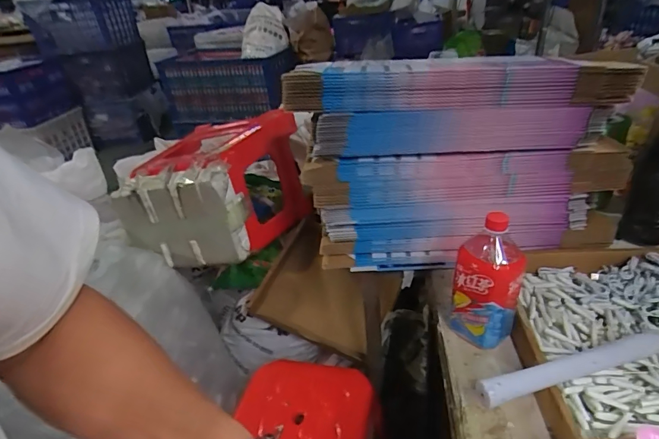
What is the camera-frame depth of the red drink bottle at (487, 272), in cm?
62.0
